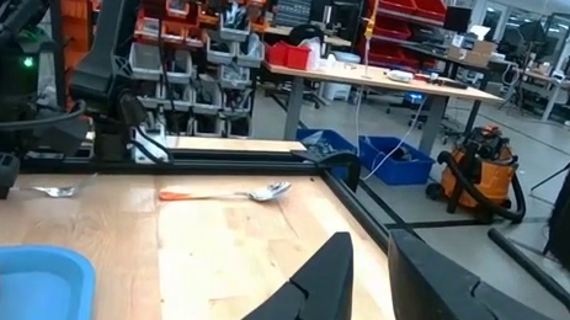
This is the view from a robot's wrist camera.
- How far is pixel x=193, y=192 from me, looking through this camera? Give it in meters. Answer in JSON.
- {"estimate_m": 0.631}
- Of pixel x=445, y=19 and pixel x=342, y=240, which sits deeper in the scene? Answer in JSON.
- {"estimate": "pixel x=445, y=19"}
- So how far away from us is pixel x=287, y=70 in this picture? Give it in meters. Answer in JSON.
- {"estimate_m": 2.268}
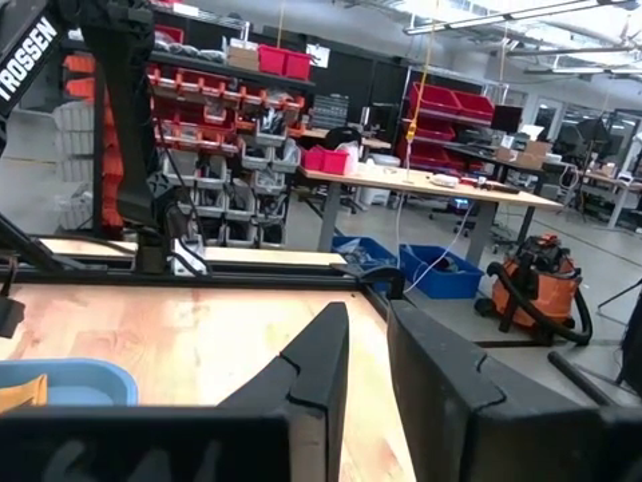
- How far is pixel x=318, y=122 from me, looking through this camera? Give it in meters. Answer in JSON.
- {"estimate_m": 4.024}
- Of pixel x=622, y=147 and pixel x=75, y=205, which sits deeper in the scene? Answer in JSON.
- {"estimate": "pixel x=622, y=147"}
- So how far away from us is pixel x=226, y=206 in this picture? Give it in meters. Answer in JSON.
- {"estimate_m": 2.277}
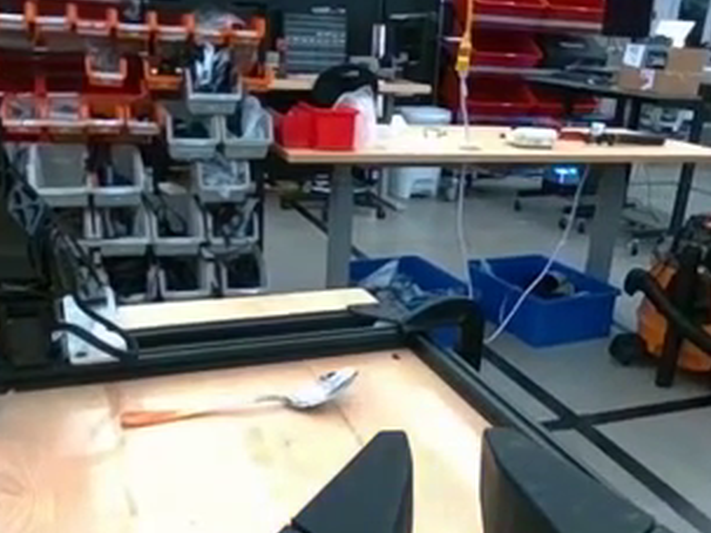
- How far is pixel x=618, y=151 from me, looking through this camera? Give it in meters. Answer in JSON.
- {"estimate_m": 2.742}
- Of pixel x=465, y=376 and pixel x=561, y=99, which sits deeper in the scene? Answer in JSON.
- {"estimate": "pixel x=561, y=99"}
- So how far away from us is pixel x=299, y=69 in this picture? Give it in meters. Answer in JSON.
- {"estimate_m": 4.002}
